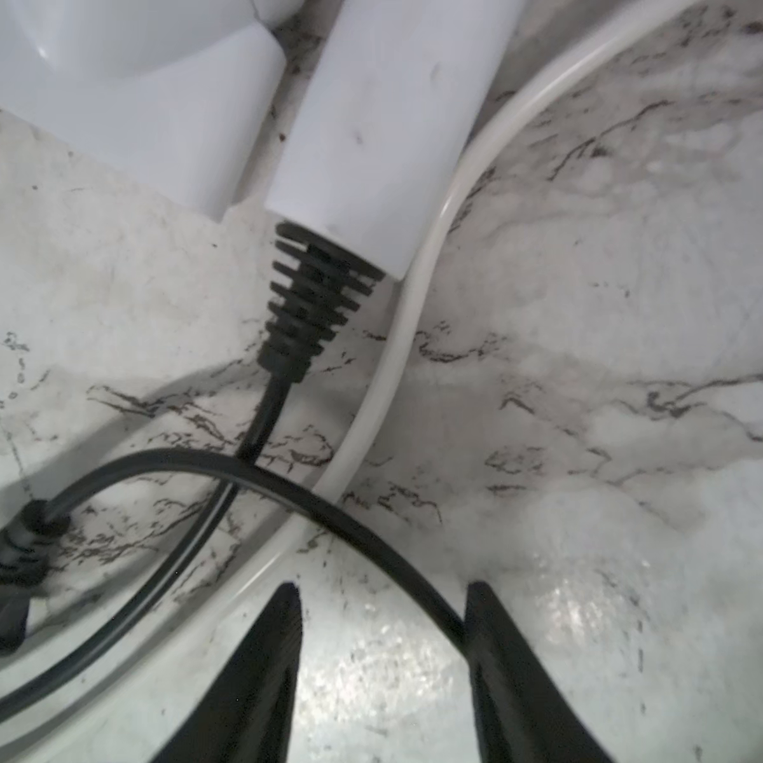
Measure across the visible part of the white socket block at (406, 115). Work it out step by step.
Actual span ≈ 3.0 cm
Opposite edges: (313, 76), (465, 141)
Span in pixels = √((465 − 313)² + (141 − 76)²) = 165 px
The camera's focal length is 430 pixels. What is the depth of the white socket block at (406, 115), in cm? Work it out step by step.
Distance = focal length × actual span / span in pixels = 430 × 3.0 / 165 = 7.8 cm
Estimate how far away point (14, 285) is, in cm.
12.3
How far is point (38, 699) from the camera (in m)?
0.121
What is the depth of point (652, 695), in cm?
10.0
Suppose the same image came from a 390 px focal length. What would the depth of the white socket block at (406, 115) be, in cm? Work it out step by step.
Distance = focal length × actual span / span in pixels = 390 × 3.0 / 165 = 7.1 cm
